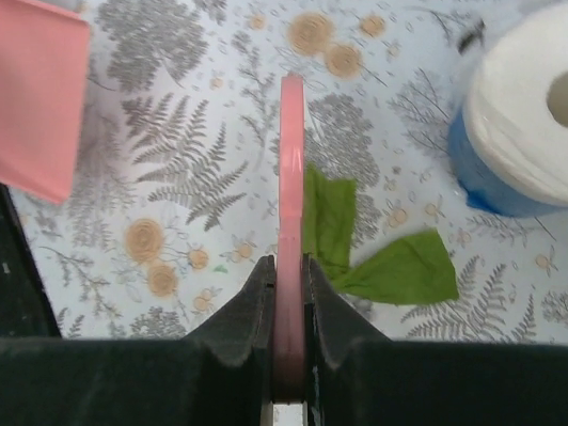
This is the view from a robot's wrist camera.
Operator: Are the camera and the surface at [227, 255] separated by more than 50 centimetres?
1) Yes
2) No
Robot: 2) No
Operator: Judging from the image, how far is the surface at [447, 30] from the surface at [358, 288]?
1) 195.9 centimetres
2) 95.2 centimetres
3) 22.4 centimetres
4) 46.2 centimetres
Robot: 3) 22.4 centimetres
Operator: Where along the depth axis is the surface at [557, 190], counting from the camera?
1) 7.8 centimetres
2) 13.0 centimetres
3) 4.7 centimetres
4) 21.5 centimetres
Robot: 4) 21.5 centimetres
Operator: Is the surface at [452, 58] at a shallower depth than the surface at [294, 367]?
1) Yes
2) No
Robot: 2) No
